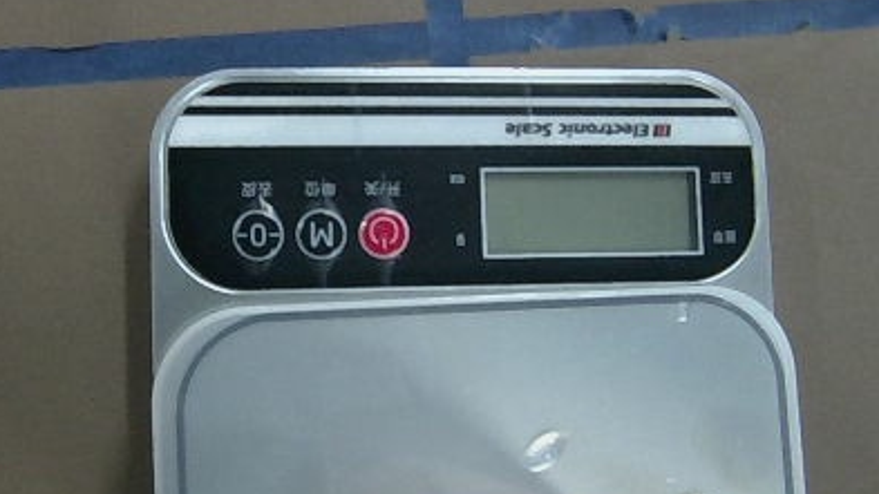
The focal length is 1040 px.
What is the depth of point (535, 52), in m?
0.272
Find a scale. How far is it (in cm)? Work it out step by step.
Position in the image: (461, 298)
Endpoints: (154, 433), (796, 419)
Span in pixels = √((796 − 154)² + (433 − 419)²) = 642 px
Actual span ≈ 14.2 cm
Depth = focal length × actual span ÷ span in pixels = 1040 × 14.2 ÷ 642 = 23.0 cm
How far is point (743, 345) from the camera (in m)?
0.235
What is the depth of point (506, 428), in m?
0.227
